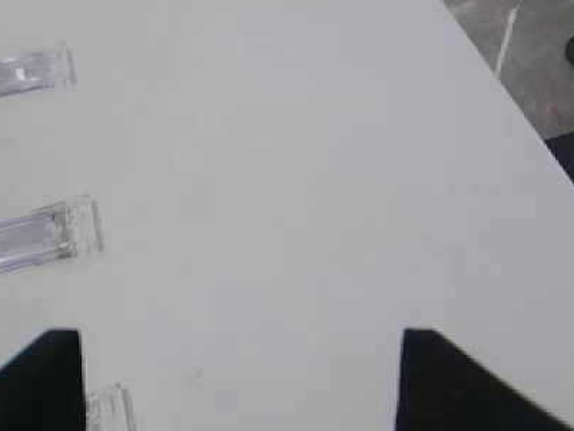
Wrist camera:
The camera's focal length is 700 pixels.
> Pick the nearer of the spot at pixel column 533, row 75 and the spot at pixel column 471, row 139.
the spot at pixel column 471, row 139
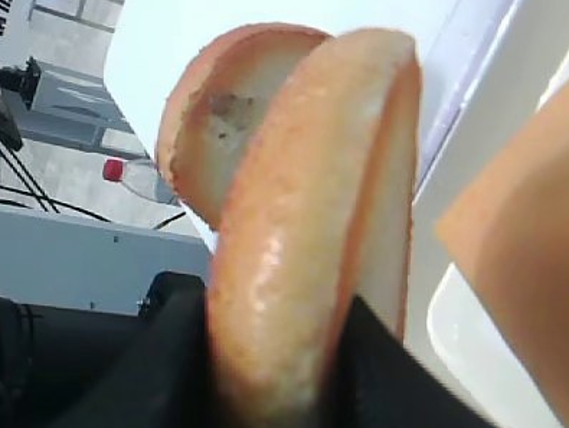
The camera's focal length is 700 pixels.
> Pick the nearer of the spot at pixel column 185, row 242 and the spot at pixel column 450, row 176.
the spot at pixel column 450, row 176
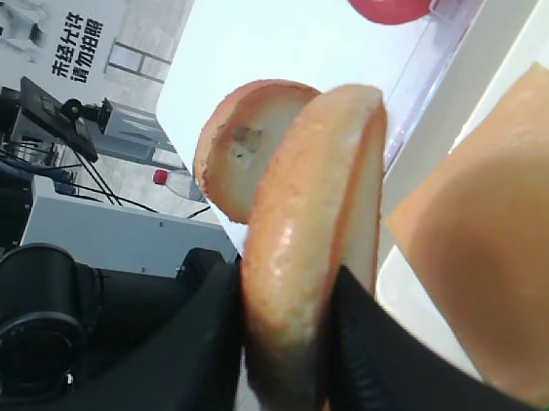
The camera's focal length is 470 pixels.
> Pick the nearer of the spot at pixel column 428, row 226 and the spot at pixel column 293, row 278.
the spot at pixel column 293, row 278
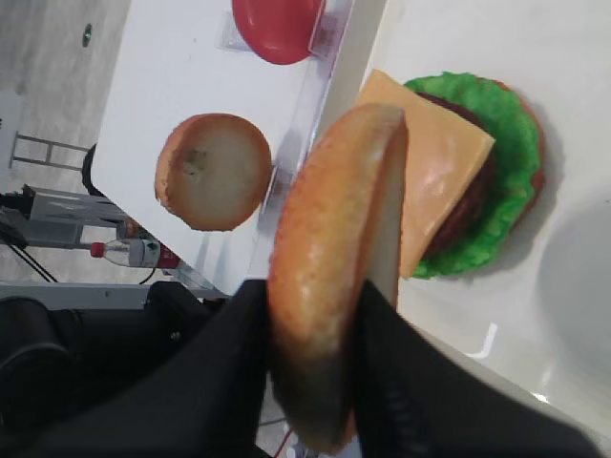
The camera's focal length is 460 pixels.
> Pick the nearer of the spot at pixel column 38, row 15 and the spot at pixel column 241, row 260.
the spot at pixel column 241, row 260
